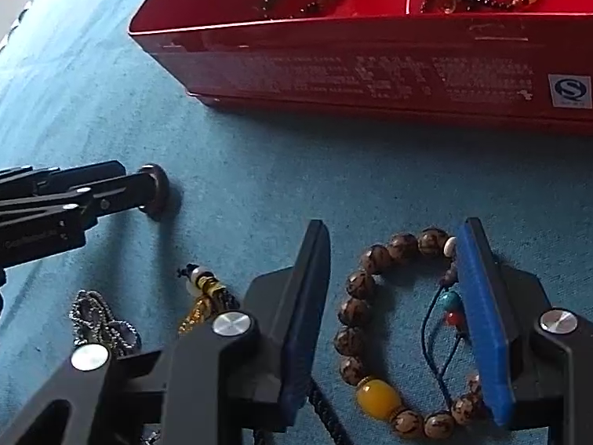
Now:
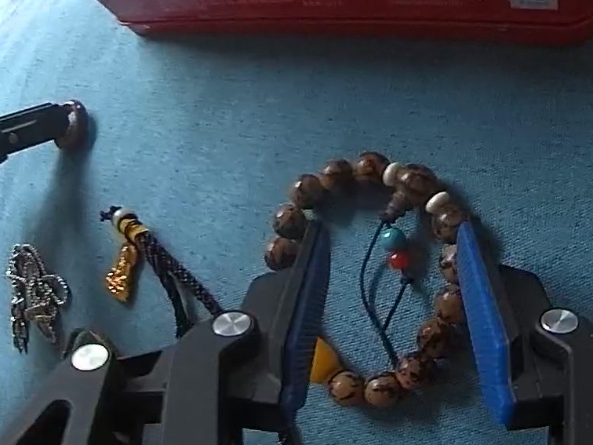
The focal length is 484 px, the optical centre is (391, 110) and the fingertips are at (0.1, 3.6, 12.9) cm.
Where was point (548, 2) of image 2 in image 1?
[584, 103]
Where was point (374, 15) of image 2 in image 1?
[435, 108]
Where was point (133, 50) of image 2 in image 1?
[202, 120]
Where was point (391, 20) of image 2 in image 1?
[450, 113]
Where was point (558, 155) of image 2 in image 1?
[589, 231]
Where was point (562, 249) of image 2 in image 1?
[589, 310]
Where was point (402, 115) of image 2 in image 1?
[457, 196]
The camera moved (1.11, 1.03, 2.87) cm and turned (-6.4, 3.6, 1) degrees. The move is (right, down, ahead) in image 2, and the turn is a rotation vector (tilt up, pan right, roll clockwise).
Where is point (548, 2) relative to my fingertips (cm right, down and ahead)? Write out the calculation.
Match in image 1: (584, 103)
Lens distortion: too large to triangulate
Depth by eye ≈ 13.7 cm
Right of the camera ≈ 4.7 cm
Down from the camera ≈ -3.2 cm
From the fingertips = (right, down, depth) − fingertips = (4.7, -3.2, 13.7) − (0.1, 3.6, 12.9) = (4.6, -6.8, 0.8) cm
Is that point where the fingertips would close? no
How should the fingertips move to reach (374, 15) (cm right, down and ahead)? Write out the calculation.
Match in image 1: (435, 108)
Lens distortion: small
Without the rotation = (435, 108) rotated by (6.4, -3.6, -1) degrees = (404, 53)
Parallax in y = 53 − 15 = 38 px
Pixels from centre = 53 − 110 = -57 px
Depth = (focal length × move down − pixels from centre × move ahead) ÷ parallax = (484 × 1.03 − (-57) × 2.87) ÷ 38 = (498.52 − (-163.59)) ÷ 38 = 662.11 ÷ 38 = 17.4 cm
Right of the camera = (x − centre x) × depth ÷ focal length = (374 − 391) × 17.4 ÷ 484 = -0.6 cm
Down from the camera = (y − centre y) × depth ÷ focal length = (15 − 110) × 17.4 ÷ 484 = -3.4 cm
From the fingertips = (right, down, depth) − fingertips = (-0.6, -3.4, 17.4) − (0.1, 3.6, 12.9) = (-0.7, -7.0, 4.5) cm
Is that point where the fingertips would close? no
